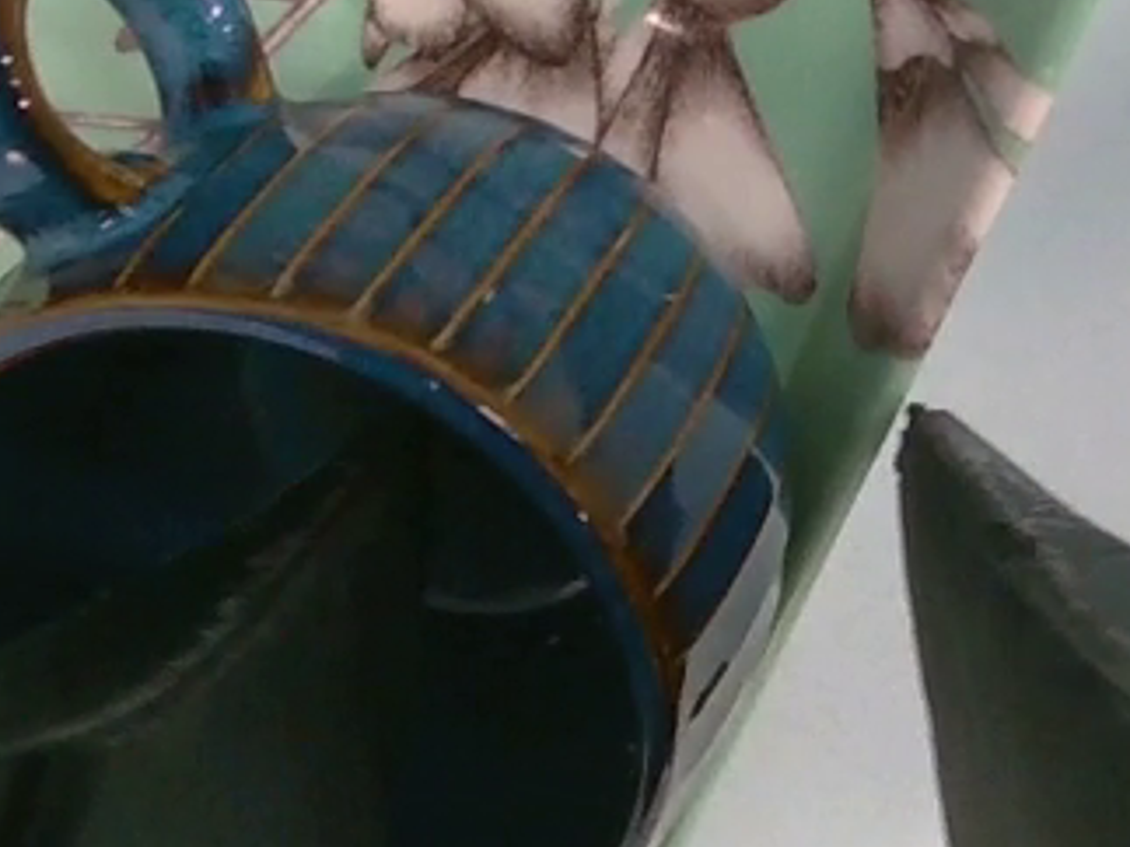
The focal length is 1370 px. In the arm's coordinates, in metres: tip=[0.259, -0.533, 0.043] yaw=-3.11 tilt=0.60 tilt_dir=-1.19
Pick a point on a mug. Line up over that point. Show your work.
Mug: pixel (225, 299)
Spot straight below the gripper: (711, 358)
Error right in the picture ≈ -0.026 m
Error up in the picture ≈ 0.029 m
Picture right, in the arm's axes = (cos(yaw), sin(yaw)) = (cos(-3.11), sin(-3.11)) = (-1.000, -0.032)
Picture up, in the arm's axes = (-sin(yaw), cos(yaw)) = (0.032, -1.000)
Move = error right × picture right + error up × picture up = -0.026 × (-1.000, -0.032) + 0.029 × (0.032, -1.000) = (0.027, -0.028) m
New position = tip + move = (0.259, -0.533) + (0.027, -0.028) = (0.286, -0.561) m
Length of the move = √(0.027² + (-0.028)²) = 0.039 m
Lined up to begin with (within 0.02 m)? 0.039 ≥ 0.02, so no
